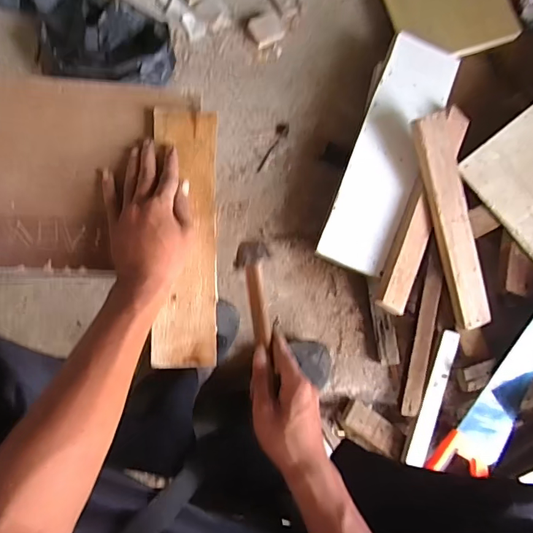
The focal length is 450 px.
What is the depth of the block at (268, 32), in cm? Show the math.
Endpoints: (249, 37), (282, 20)
Actual size ≈ 6.4 cm
Size in the image = √((282 − 249)² + (37 − 20)²) = 37 px
Distance from the camera = focal length × actual size ÷ size in the image = 450 × 6.4 ÷ 37 = 77.8 cm
